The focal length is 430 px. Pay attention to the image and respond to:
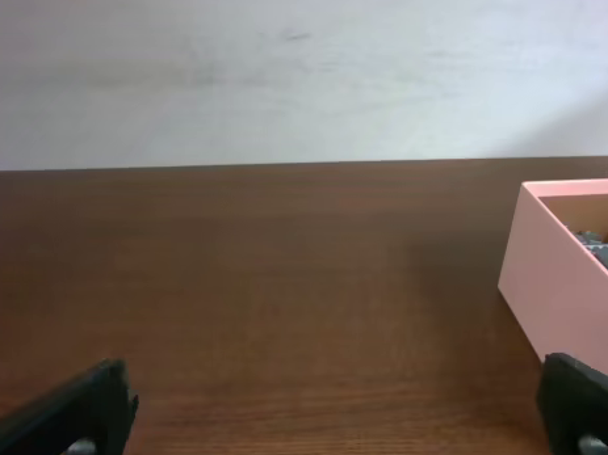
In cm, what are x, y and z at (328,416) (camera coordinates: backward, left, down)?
(-26.7, -1.6, 11.9)

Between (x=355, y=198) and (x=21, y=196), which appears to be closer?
(x=355, y=198)

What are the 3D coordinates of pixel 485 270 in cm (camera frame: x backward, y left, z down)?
(-37.7, -16.6, 4.0)

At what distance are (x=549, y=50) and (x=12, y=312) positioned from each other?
64.8 cm

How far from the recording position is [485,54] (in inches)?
20.65

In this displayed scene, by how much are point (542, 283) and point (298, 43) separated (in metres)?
0.408

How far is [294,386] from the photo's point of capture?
0.948 feet

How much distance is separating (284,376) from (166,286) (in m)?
0.155

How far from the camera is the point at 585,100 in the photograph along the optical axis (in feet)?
1.784

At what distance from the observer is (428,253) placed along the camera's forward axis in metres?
0.408

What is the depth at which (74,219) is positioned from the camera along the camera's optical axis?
0.514 metres

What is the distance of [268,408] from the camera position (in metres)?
0.276

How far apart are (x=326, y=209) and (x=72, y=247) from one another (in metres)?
0.271

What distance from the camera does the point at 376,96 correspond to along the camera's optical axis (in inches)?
22.13

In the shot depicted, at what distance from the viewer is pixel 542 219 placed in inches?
10.96

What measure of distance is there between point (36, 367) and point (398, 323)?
26.9cm

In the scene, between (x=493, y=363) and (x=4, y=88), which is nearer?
(x=493, y=363)

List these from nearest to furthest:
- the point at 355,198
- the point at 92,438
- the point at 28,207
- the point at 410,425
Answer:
1. the point at 92,438
2. the point at 410,425
3. the point at 355,198
4. the point at 28,207

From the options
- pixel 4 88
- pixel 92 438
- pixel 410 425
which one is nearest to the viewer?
pixel 92 438

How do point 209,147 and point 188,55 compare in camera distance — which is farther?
point 209,147

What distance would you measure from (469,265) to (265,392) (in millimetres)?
219

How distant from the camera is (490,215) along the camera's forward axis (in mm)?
460

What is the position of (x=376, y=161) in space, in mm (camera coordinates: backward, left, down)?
(-606, -105, -94)
